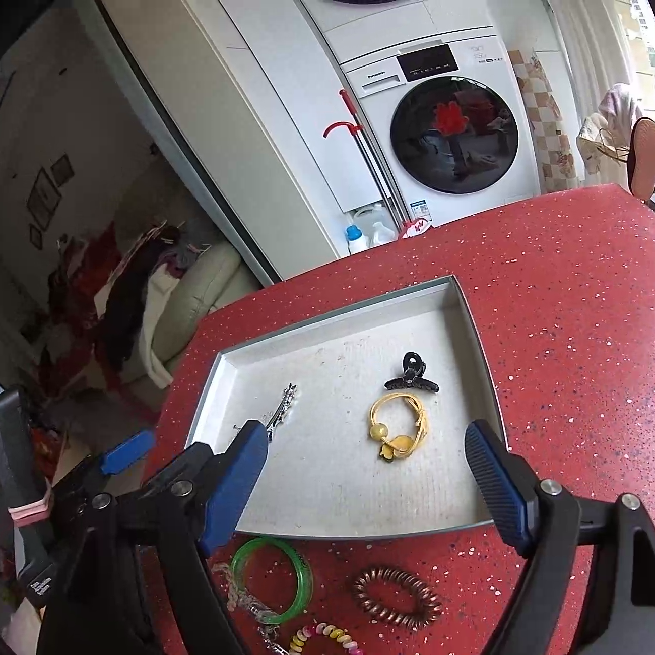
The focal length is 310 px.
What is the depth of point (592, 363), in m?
0.195
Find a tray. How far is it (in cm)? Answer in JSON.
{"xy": [324, 483], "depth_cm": 22.5}
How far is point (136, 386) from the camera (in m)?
1.077
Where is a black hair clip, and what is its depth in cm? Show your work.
Pixel: (413, 365)
Endpoints: (411, 388), (413, 352)
Apparent size = √((413 − 411)² + (388 − 352)²) = 36 px
Physical size ≈ 2.8 cm
Depth = focal length × physical size ÷ apparent size = 310 × 2.8 ÷ 36 = 24.1 cm
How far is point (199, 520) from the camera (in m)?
0.060
